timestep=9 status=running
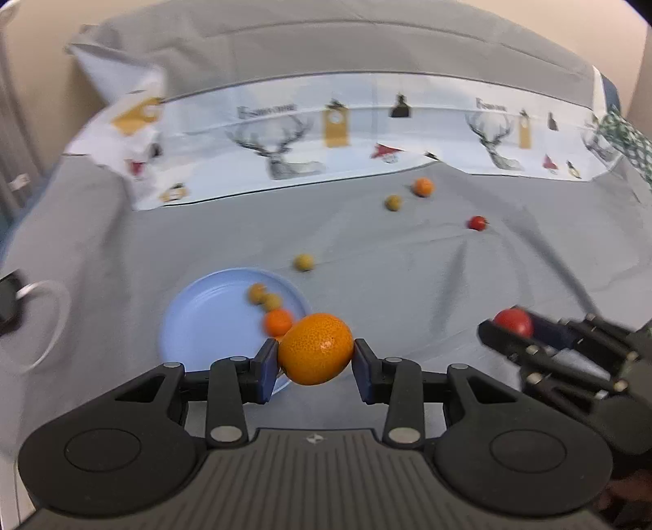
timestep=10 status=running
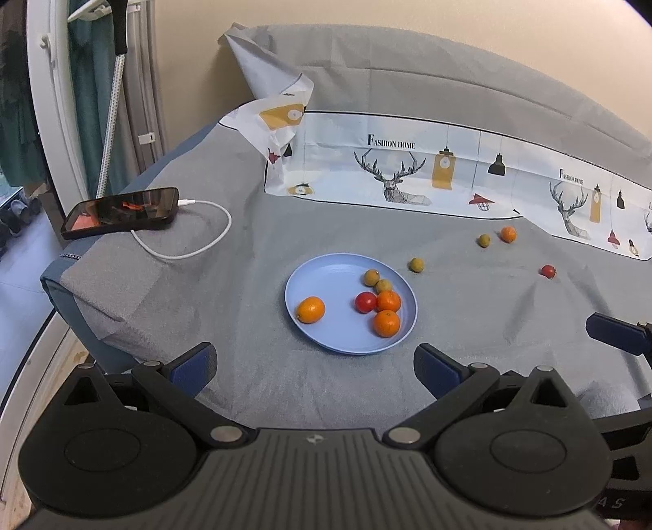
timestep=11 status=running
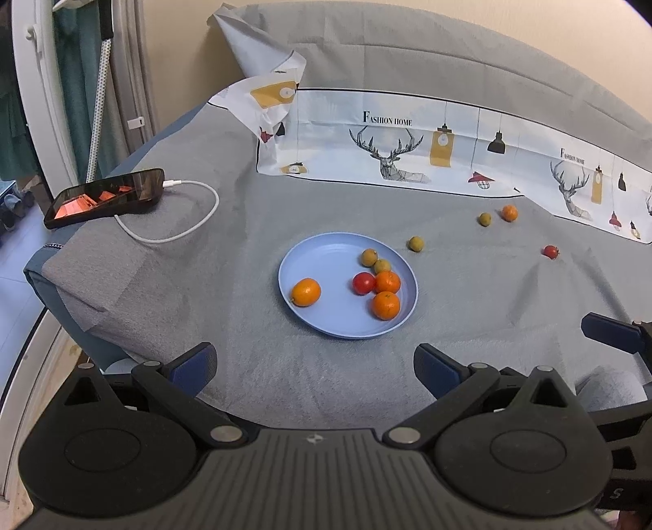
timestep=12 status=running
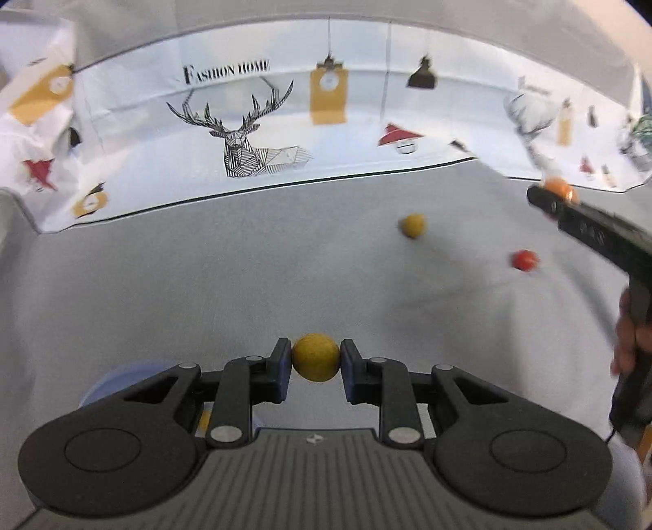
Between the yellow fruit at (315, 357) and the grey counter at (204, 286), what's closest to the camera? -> The yellow fruit is nearer.
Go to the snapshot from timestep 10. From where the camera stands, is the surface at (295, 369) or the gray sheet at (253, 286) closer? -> That would be the surface at (295, 369).
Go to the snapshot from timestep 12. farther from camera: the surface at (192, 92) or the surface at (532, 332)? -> The surface at (192, 92), by depth.
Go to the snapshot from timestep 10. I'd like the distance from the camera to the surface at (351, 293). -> The depth is 464 mm.
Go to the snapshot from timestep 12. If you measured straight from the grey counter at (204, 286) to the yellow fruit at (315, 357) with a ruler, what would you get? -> Just about 203 mm.
